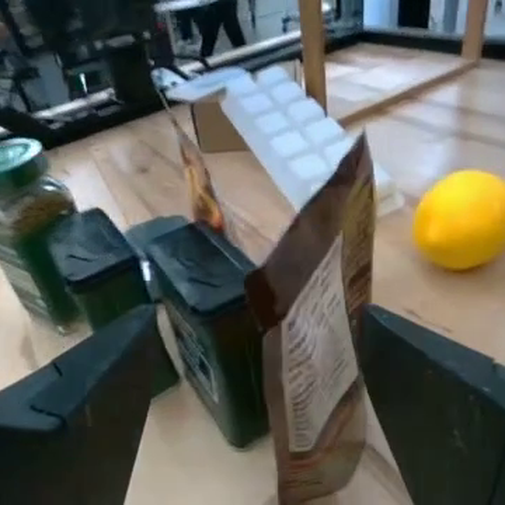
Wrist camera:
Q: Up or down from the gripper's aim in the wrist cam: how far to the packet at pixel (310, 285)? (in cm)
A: Up 0.7 centimeters.
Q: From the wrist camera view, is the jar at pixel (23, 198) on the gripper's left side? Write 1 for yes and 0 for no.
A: 1
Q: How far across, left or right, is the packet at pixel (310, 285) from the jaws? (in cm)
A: Right 1.3 centimeters.
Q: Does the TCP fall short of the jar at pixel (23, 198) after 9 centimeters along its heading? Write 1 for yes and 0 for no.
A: 1
